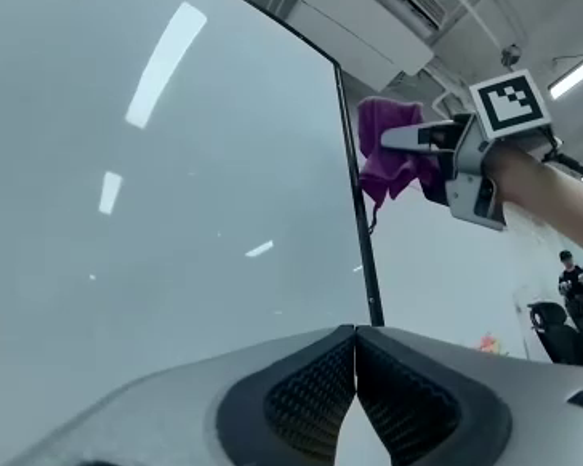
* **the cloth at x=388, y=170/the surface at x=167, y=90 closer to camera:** the surface at x=167, y=90
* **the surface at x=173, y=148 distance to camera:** 193 mm
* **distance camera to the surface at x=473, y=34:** 1477 mm
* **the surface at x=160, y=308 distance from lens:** 154 mm
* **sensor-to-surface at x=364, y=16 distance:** 1117 mm
